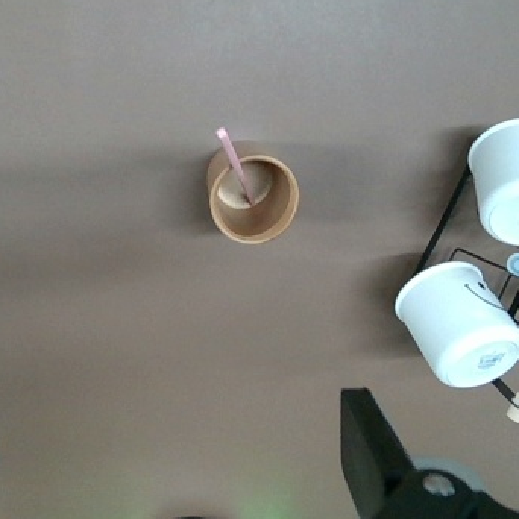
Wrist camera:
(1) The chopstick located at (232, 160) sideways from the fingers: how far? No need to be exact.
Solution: Roughly 4 cm right.
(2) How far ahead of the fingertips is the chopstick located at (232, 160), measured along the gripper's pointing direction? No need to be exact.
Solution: Around 40 cm forward.
